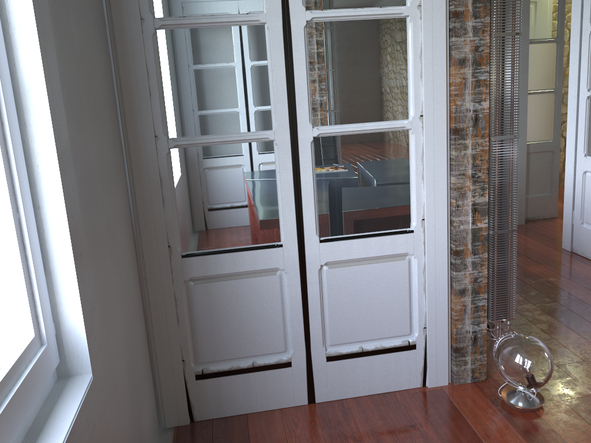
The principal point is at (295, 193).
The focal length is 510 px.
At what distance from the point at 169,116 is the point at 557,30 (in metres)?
3.90

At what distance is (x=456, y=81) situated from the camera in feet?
6.57

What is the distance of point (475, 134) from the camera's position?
206 cm

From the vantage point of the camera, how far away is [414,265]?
2162 mm

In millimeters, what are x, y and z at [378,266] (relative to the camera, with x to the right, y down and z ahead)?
(349, 309, 2141)

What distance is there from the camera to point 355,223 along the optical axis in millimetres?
2093

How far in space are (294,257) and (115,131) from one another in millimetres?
832

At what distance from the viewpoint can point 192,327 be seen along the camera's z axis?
2.07 meters

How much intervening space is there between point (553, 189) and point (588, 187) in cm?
114

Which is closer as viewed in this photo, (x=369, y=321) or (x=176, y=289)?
(x=176, y=289)

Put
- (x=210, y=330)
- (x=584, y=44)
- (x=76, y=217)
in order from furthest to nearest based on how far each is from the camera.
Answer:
(x=584, y=44)
(x=210, y=330)
(x=76, y=217)

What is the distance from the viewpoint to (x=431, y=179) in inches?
81.8

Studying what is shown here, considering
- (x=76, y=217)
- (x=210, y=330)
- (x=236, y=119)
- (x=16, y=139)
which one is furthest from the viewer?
(x=210, y=330)

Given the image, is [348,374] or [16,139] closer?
[16,139]

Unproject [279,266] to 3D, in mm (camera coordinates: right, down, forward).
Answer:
(-64, 296, 2062)

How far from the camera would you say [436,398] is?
218 centimetres

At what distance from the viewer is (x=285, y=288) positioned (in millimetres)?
2100

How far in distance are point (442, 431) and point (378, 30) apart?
5.13 feet

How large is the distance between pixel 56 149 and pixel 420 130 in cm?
139

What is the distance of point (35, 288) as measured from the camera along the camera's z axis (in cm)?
113

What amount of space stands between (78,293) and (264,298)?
0.98 metres

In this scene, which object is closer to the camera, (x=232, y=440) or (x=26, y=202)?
(x=26, y=202)

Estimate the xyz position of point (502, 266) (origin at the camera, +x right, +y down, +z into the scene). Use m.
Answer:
(0.87, 0.31, 2.16)
